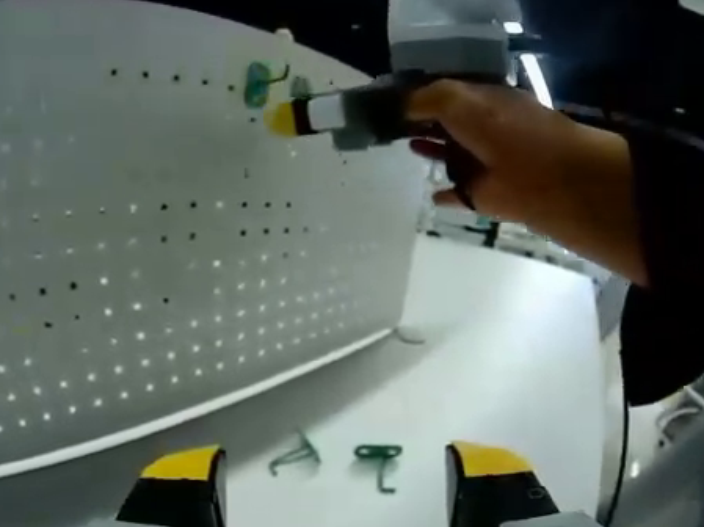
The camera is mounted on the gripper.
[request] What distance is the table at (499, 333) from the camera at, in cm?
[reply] 60.0 cm
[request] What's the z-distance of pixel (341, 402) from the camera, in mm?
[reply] 348 mm
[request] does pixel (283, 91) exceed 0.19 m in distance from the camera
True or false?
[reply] true
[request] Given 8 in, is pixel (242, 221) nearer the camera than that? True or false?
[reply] false
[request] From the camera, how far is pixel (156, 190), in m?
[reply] 0.218 m
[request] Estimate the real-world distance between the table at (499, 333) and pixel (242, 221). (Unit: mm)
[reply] 527 mm
